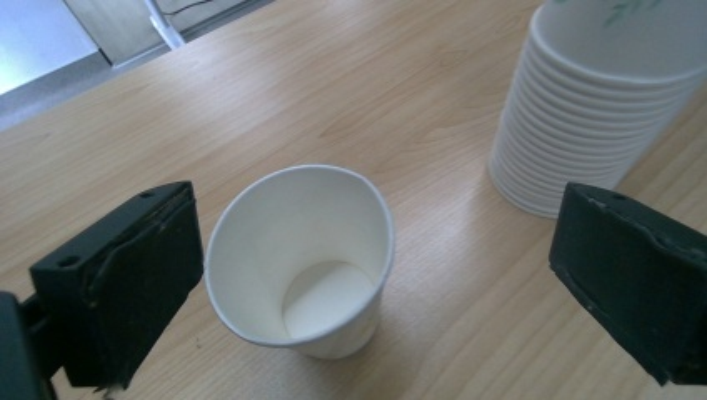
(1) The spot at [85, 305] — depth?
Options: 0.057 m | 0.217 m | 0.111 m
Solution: 0.057 m
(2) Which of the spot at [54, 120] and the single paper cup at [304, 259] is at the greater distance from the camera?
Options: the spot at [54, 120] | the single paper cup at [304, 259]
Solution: the spot at [54, 120]
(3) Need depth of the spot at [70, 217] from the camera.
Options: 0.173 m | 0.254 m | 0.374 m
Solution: 0.254 m
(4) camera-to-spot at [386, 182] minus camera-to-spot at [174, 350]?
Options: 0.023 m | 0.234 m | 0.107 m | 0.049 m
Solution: 0.049 m
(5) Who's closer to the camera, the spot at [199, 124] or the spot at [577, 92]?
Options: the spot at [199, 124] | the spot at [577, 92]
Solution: the spot at [577, 92]
